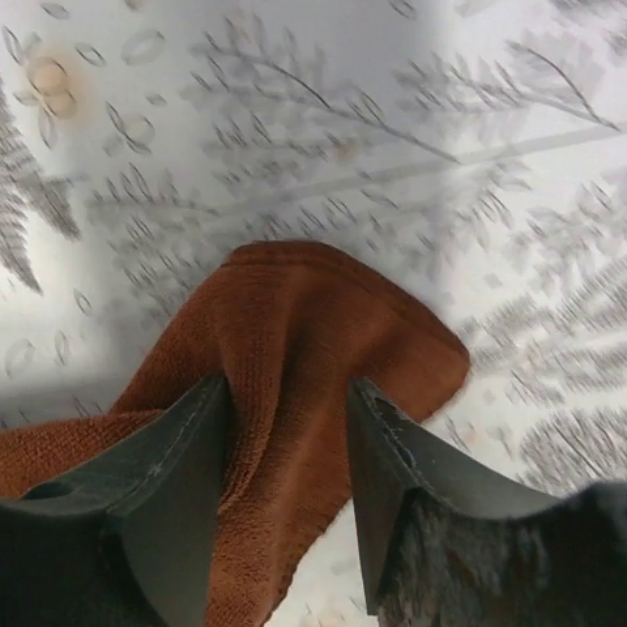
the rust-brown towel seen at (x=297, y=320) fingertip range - 2 cm
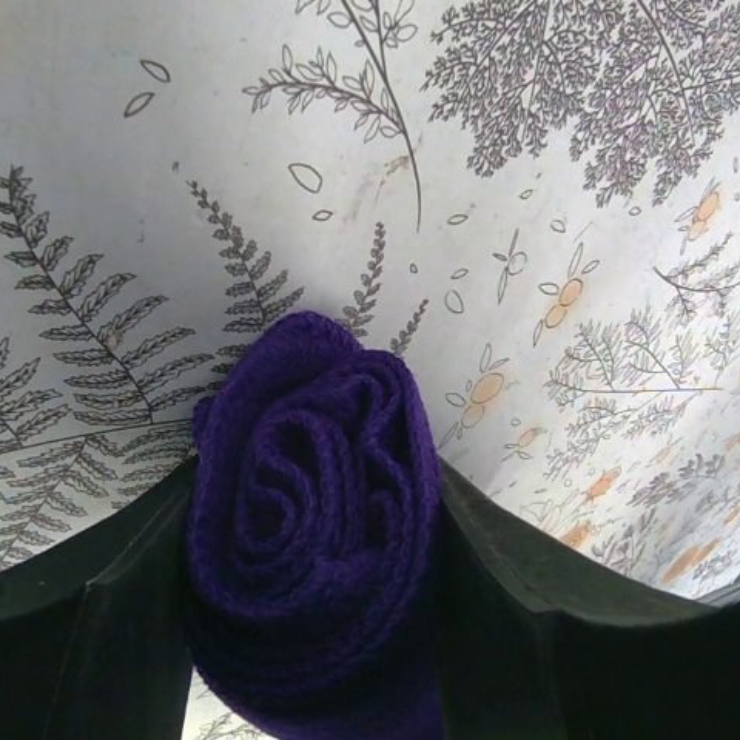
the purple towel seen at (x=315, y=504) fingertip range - 3 cm
